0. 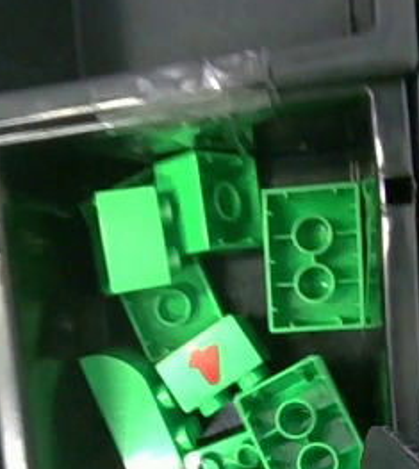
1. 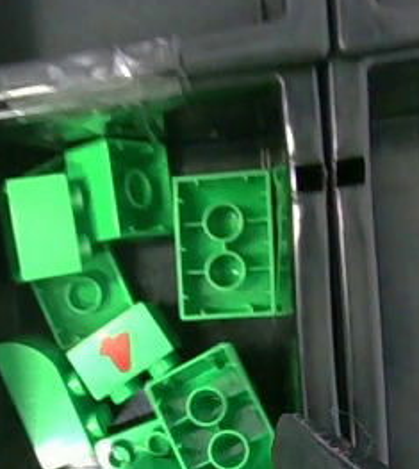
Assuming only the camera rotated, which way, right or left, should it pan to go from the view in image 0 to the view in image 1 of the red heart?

right

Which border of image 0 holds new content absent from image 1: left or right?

left

